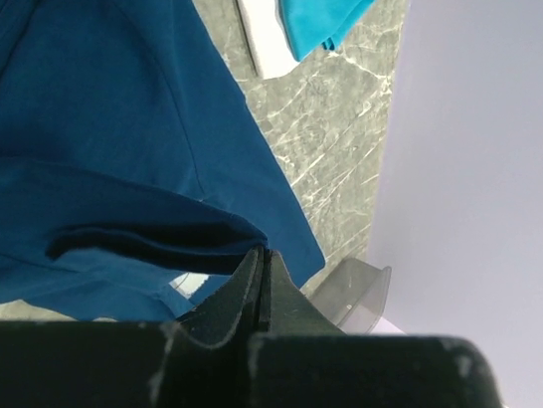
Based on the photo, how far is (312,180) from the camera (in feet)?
1.811

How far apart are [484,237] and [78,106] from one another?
62.9cm

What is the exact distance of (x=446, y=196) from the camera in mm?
649

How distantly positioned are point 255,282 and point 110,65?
0.678 ft

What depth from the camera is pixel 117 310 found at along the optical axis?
0.352 meters

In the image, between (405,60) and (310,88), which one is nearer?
(310,88)

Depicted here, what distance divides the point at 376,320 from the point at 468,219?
47.0 centimetres

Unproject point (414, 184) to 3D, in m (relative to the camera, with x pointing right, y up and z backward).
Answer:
(0.254, 0.035, -0.686)

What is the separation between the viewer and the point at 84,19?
228mm

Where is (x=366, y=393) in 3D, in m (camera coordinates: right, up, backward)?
(0.008, -0.015, -0.030)

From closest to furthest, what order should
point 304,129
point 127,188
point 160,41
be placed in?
point 127,188 → point 160,41 → point 304,129

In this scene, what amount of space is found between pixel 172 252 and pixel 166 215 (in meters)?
0.021

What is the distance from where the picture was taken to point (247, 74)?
1.176ft

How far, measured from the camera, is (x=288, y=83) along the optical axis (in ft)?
1.343

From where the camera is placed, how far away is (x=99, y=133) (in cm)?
27.1

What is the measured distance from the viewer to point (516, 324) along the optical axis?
70.4cm

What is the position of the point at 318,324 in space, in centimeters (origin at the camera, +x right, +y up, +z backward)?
(1.0, -2.4, -7.8)

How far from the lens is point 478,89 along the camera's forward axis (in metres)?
0.499

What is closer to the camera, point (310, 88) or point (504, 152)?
point (310, 88)

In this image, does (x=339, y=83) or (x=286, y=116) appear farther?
(x=339, y=83)

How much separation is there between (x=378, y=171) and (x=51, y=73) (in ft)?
1.946

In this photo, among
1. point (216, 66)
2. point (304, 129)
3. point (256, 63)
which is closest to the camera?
point (216, 66)

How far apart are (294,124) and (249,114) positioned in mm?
98
